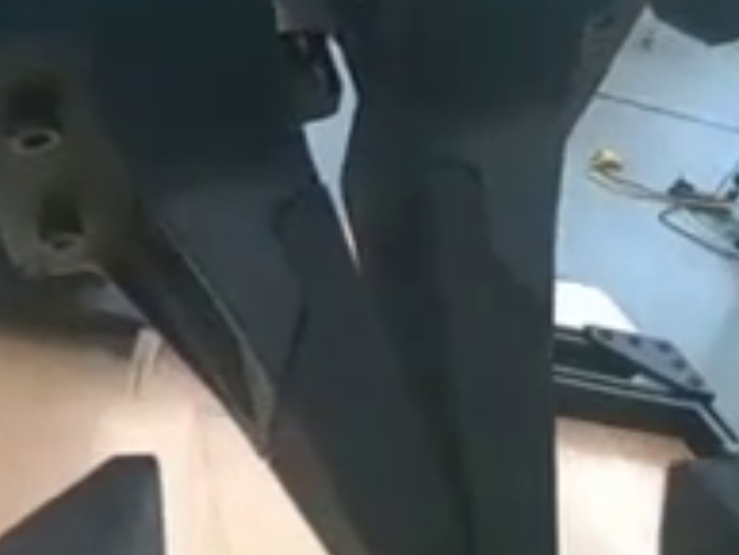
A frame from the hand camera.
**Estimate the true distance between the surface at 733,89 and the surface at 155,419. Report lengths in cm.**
476.7 cm.

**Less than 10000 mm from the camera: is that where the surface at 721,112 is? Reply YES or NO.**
YES.

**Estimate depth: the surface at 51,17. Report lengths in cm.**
11.3 cm.

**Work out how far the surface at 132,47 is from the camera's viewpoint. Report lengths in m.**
0.116 m.

